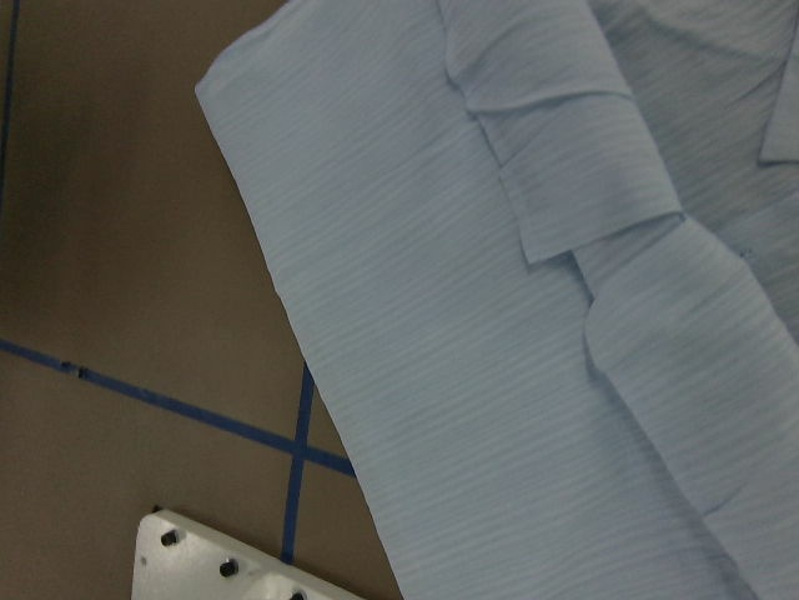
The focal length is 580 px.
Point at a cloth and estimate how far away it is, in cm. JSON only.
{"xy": [567, 428], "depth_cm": 31.0}
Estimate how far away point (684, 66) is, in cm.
28.2
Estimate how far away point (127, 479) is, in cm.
46.4
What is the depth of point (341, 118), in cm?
37.1
